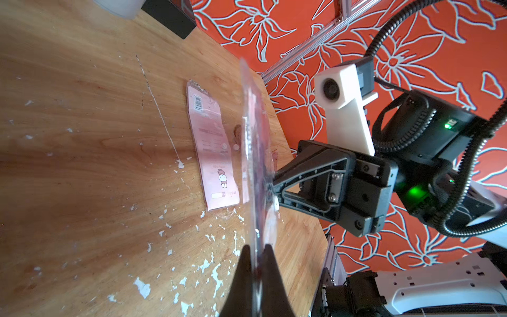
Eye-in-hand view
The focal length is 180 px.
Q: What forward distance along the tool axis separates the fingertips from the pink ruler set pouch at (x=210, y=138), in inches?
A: About 9.9 in.
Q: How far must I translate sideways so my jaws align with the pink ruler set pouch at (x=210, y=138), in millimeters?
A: 88 mm to the left.
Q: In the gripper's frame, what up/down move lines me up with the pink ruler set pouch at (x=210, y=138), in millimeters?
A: 40 mm down.
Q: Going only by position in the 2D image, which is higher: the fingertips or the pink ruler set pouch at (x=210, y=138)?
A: The pink ruler set pouch at (x=210, y=138).
